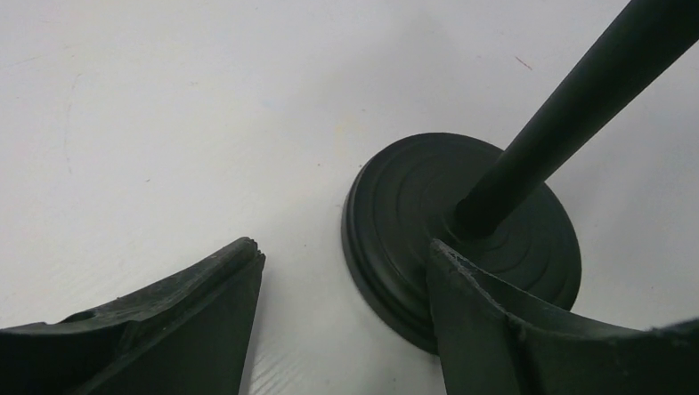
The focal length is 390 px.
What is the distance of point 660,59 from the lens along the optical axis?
0.085 meters

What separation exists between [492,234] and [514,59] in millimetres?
179

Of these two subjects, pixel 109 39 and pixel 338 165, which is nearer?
pixel 338 165

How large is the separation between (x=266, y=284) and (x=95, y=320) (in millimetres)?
95

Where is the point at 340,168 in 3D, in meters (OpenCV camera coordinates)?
(-0.005, -0.015, 0.203)

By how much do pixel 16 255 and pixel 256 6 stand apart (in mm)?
207

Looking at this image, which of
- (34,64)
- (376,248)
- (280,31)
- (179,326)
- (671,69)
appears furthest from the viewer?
(671,69)

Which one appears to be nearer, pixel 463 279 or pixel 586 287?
pixel 463 279

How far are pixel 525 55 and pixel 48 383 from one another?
323 millimetres

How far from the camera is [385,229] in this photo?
6.47 inches

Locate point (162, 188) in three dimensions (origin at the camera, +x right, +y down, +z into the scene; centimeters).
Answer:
(-8.7, -0.4, 18.1)

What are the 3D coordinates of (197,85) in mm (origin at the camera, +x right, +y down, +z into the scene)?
(-87, -64, 220)

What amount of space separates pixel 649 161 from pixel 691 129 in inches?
2.48

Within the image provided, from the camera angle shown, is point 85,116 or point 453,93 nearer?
point 85,116

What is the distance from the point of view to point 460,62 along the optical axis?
0.271 m

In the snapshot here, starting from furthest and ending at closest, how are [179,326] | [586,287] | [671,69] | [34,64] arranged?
1. [671,69]
2. [34,64]
3. [586,287]
4. [179,326]

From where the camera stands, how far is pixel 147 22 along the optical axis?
244 millimetres

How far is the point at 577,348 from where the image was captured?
4.5cm

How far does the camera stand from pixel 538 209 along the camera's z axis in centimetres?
18.1

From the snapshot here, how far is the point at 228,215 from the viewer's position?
0.585ft

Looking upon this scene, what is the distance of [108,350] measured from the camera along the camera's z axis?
59 millimetres

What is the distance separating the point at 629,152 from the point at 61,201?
320 mm

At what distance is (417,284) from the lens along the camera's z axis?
0.503 feet
